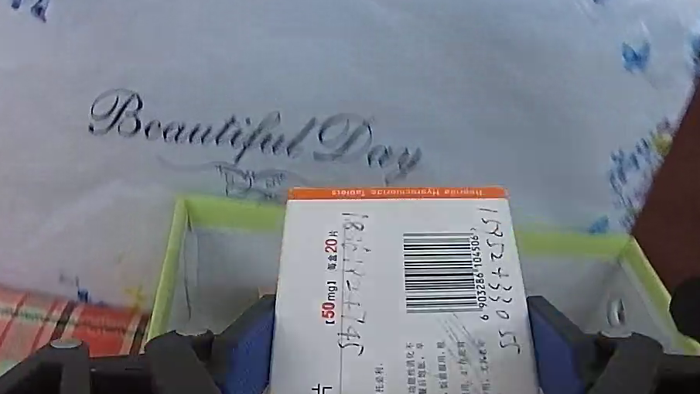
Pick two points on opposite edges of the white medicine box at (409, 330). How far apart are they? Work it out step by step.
Physical span: about 6.1 cm
Edge pixels: (275, 328), (530, 332)
Span in pixels = sqrt((530 - 275)^2 + (332 - 328)^2) = 255 px
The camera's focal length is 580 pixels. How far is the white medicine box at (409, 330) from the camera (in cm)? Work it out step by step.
Distance = focal length * physical span / span in pixels = 580 * 6.1 / 255 = 13.9 cm
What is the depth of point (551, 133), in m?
0.306
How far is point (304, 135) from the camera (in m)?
0.283
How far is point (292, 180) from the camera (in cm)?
29.6
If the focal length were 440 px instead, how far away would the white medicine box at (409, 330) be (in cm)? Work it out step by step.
Distance = focal length * physical span / span in pixels = 440 * 6.1 / 255 = 10.5 cm
